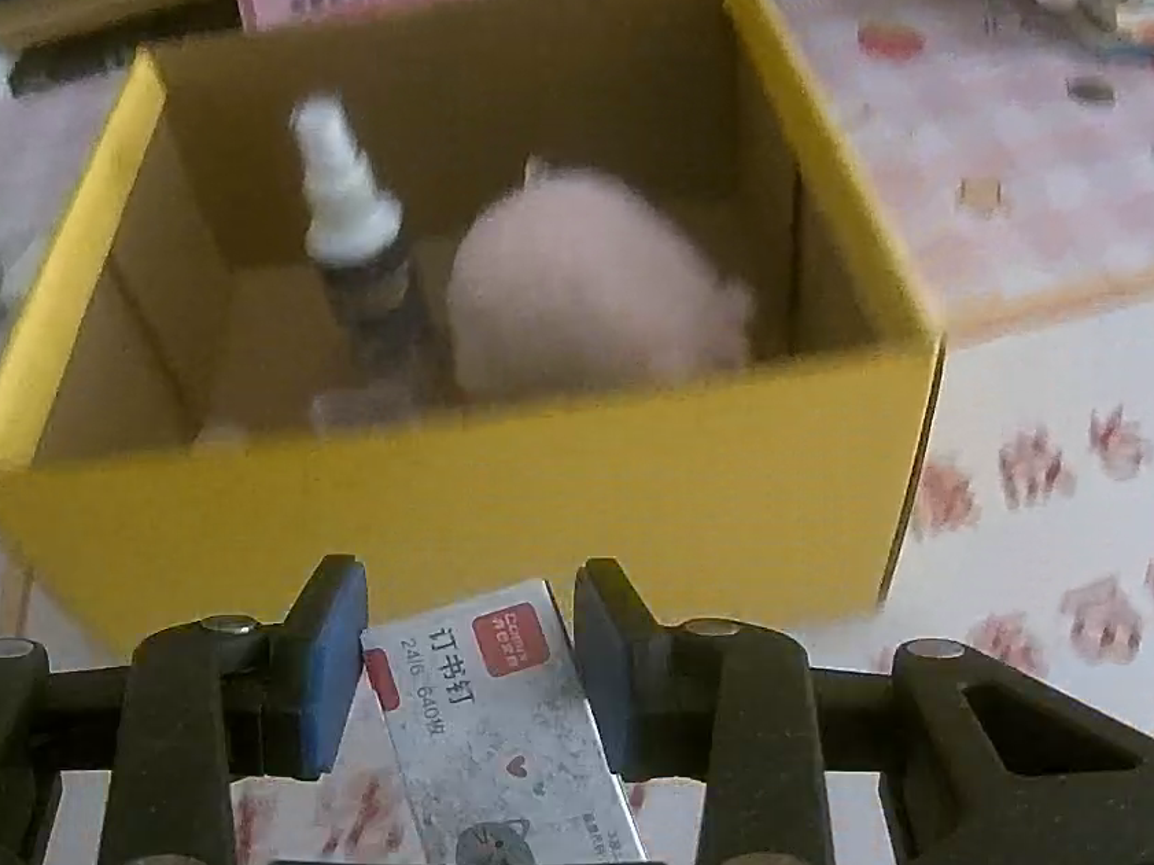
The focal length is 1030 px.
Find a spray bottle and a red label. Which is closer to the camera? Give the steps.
Spray bottle: pixel (357, 239), depth ~ 34.0 cm
Red label: pixel (509, 648), depth ~ 13.1 cm
Compare the depths: 13.1 < 34.0
Answer: red label
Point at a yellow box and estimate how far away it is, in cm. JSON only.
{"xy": [754, 493], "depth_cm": 24.0}
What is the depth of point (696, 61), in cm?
38.6
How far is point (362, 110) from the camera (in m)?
0.41
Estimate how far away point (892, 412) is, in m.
0.22
